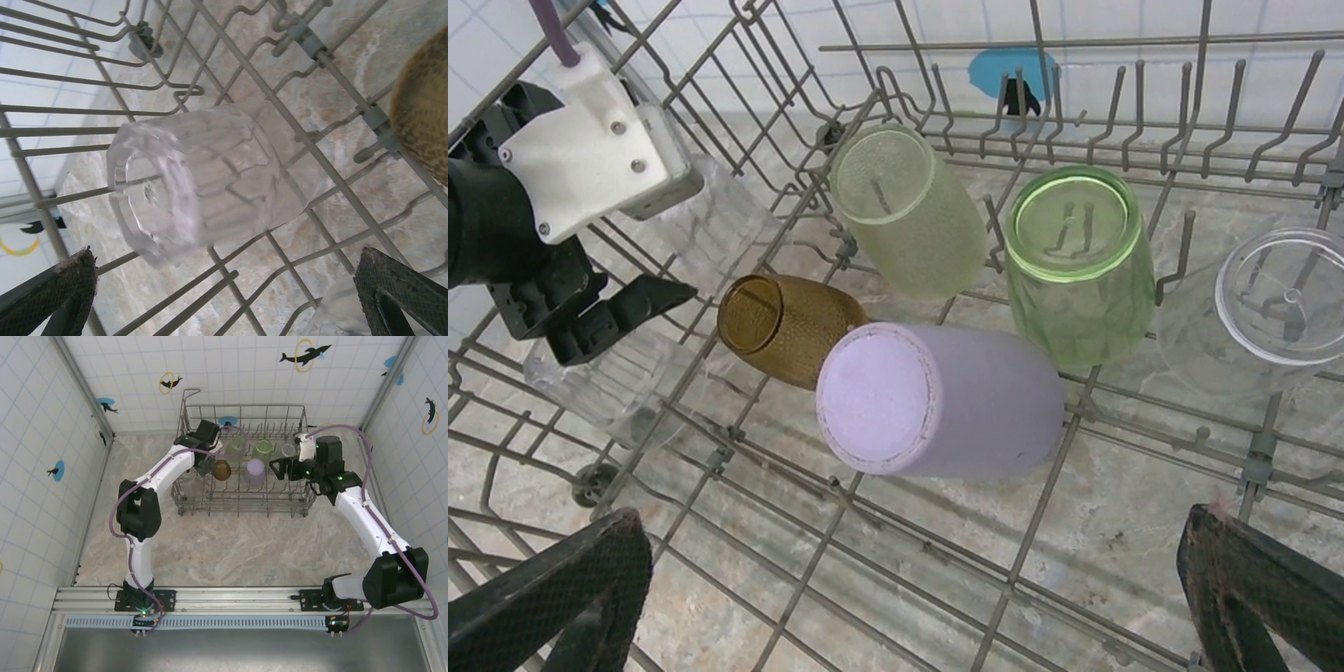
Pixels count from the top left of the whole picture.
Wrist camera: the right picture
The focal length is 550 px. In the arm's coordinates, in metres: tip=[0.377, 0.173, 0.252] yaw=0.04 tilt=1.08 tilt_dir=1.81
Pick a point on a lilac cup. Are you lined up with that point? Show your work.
Lilac cup: pixel (938, 403)
Spot straight below the gripper: (1067, 645)
Error right in the picture ~ -0.019 m
Error up in the picture ~ 0.071 m
Picture right, in the arm's axes = (cos(yaw), sin(yaw)) = (cos(0.04), sin(0.04)) = (0.999, 0.040)
Picture up, in the arm's axes = (-sin(yaw), cos(yaw)) = (-0.040, 0.999)
Move = error right * picture right + error up * picture up = -0.019 * (0.999, 0.040) + 0.071 * (-0.040, 0.999) = (-0.022, 0.070) m
New position = tip + move = (0.377, 0.173) + (-0.022, 0.070) = (0.355, 0.243) m
Length of the move = sqrt((-0.022)**2 + 0.070**2) = 0.073 m
Lined up (within 0.02 m)? 0.073 >= 0.02, so no
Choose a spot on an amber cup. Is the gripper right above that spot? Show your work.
Amber cup: pixel (785, 327)
Spot straight below the gripper: (1067, 645)
Error right in the picture ~ -0.121 m
Error up in the picture ~ 0.155 m
Picture right, in the arm's axes = (cos(yaw), sin(yaw)) = (cos(0.04), sin(0.04)) = (0.999, 0.040)
Picture up, in the arm's axes = (-sin(yaw), cos(yaw)) = (-0.040, 0.999)
Move = error right * picture right + error up * picture up = -0.121 * (0.999, 0.040) + 0.155 * (-0.040, 0.999) = (-0.127, 0.150) m
New position = tip + move = (0.377, 0.173) + (-0.127, 0.150) = (0.250, 0.323) m
Length of the move = sqrt((-0.127)**2 + 0.150**2) = 0.197 m
Lined up (within 0.02 m)? 0.197 >= 0.02, so no
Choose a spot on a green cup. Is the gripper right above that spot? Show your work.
Green cup: pixel (1078, 259)
Spot straight below the gripper: (1067, 645)
Error right in the picture ~ 0.042 m
Error up in the picture ~ 0.149 m
Picture right, in the arm's axes = (cos(yaw), sin(yaw)) = (cos(0.04), sin(0.04)) = (0.999, 0.040)
Picture up, in the arm's axes = (-sin(yaw), cos(yaw)) = (-0.040, 0.999)
Move = error right * picture right + error up * picture up = 0.042 * (0.999, 0.040) + 0.149 * (-0.040, 0.999) = (0.036, 0.151) m
New position = tip + move = (0.377, 0.173) + (0.036, 0.151) = (0.413, 0.324) m
Length of the move = sqrt(0.036**2 + 0.151**2) = 0.155 m
Lined up (within 0.02 m)? 0.155 >= 0.02, so no
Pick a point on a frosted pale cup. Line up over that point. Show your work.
Frosted pale cup: pixel (907, 211)
Spot straight below the gripper: (1067, 645)
Error right in the picture ~ -0.035 m
Error up in the picture ~ 0.190 m
Picture right, in the arm's axes = (cos(yaw), sin(yaw)) = (cos(0.04), sin(0.04)) = (0.999, 0.040)
Picture up, in the arm's axes = (-sin(yaw), cos(yaw)) = (-0.040, 0.999)
Move = error right * picture right + error up * picture up = -0.035 * (0.999, 0.040) + 0.190 * (-0.040, 0.999) = (-0.043, 0.188) m
New position = tip + move = (0.377, 0.173) + (-0.043, 0.188) = (0.334, 0.361) m
Length of the move = sqrt((-0.043)**2 + 0.188**2) = 0.193 m
Lined up before the move (within 0.02 m)? 0.193 >= 0.02, so no
